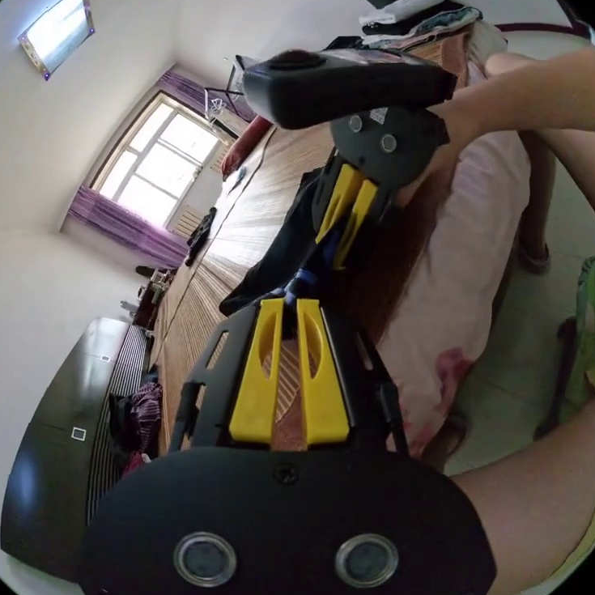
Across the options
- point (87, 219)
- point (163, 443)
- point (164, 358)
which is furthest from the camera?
point (87, 219)

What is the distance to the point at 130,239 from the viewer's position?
3.979 metres

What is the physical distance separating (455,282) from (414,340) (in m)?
0.094

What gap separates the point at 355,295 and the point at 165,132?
19.659 ft

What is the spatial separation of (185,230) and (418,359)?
550.5cm

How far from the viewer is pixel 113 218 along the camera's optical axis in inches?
143.67

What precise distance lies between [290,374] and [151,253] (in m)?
5.178

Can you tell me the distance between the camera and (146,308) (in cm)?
253.2

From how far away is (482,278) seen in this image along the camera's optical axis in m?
0.252

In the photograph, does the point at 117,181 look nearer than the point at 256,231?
No

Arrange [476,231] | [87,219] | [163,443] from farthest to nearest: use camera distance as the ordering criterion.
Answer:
[87,219]
[163,443]
[476,231]

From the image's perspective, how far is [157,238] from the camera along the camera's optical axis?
4305 millimetres

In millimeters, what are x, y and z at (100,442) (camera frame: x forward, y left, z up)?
(799, 1067, -793)

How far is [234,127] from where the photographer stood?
11.057ft

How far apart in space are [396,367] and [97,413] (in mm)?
1669

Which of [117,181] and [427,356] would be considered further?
[117,181]

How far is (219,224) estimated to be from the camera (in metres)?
1.378

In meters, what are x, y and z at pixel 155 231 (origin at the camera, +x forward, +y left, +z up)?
(4.249, 3.039, 1.432)

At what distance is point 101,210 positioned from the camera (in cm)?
346.2

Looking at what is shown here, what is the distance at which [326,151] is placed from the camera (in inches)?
25.74

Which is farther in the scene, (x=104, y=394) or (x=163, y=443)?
(x=104, y=394)

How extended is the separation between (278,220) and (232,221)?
1.881 feet

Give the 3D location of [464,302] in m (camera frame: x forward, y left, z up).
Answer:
(0.258, -0.221, -0.005)
